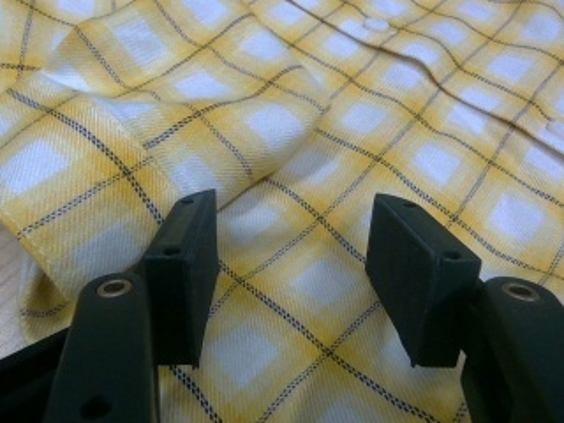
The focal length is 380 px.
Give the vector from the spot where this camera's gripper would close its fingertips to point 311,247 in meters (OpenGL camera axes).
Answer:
(0.006, -0.003, 0.002)

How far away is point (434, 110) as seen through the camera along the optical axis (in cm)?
14.3

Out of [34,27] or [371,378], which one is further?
[34,27]

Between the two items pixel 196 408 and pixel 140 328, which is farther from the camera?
pixel 196 408

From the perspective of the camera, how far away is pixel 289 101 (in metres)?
0.116

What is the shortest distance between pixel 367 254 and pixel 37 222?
0.082 metres

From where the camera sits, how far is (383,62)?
0.154 meters

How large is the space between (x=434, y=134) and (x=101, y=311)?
0.395ft

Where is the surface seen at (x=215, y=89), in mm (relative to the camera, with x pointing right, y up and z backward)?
(-21, 38, -119)

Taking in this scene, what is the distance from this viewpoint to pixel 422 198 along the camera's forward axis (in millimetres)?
123

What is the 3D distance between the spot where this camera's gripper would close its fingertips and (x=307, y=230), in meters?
0.005

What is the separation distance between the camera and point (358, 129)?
0.443 feet

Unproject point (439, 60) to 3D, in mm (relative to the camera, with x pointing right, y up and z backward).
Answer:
(62, 59, -154)

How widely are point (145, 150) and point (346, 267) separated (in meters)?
0.062

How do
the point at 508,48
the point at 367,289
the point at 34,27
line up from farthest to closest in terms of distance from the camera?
the point at 508,48 > the point at 34,27 > the point at 367,289

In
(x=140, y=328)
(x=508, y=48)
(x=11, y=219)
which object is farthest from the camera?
(x=508, y=48)

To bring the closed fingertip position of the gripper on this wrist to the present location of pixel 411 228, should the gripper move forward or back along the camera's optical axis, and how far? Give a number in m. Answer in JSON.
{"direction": "back", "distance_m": 0.035}

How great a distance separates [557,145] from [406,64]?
6.1 centimetres

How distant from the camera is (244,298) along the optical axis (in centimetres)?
10.2

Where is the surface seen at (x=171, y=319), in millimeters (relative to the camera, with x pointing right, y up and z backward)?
(-20, -20, -68)

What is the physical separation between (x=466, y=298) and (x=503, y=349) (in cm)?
1.4

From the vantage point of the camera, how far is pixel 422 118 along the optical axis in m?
0.140

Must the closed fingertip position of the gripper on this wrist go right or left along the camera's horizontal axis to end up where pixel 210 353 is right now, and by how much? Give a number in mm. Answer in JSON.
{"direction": "left", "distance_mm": 21}

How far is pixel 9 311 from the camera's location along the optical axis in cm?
9.6

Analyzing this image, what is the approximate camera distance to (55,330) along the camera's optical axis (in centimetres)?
8.5

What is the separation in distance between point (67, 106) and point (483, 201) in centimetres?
12.5

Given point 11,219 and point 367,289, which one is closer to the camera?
point 11,219
